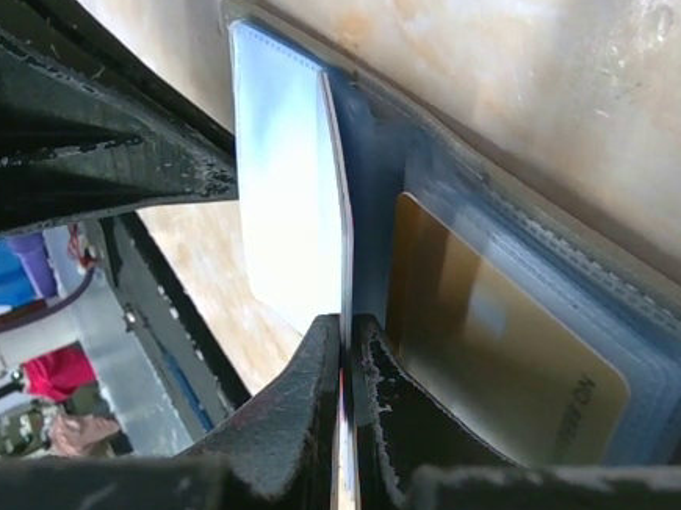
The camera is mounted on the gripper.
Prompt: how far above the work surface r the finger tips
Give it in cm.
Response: 1.8 centimeters

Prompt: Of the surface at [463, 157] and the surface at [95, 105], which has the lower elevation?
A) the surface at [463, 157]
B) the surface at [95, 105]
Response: A)

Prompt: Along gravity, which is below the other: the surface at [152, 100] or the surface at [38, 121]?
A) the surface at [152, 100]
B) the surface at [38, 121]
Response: A)

